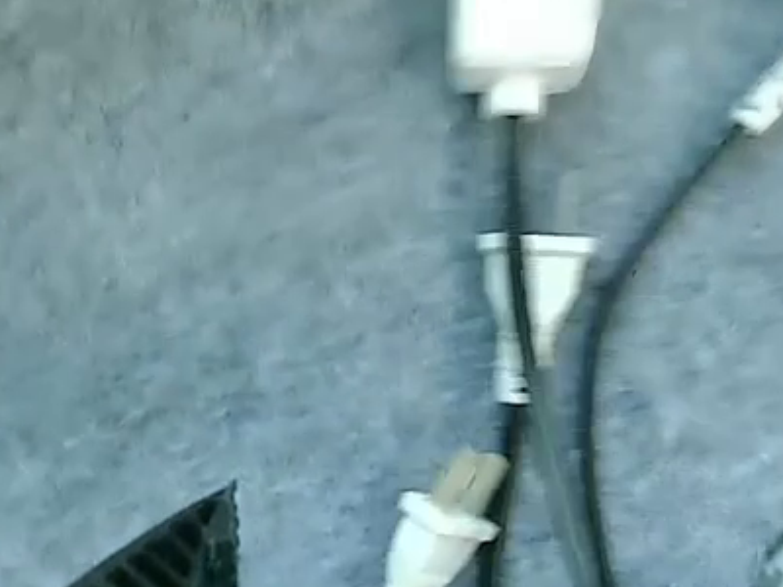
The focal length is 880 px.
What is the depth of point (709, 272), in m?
0.210
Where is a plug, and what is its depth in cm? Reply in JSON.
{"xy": [525, 8], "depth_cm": 20.0}
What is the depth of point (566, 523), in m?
0.215
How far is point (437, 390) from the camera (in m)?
0.222
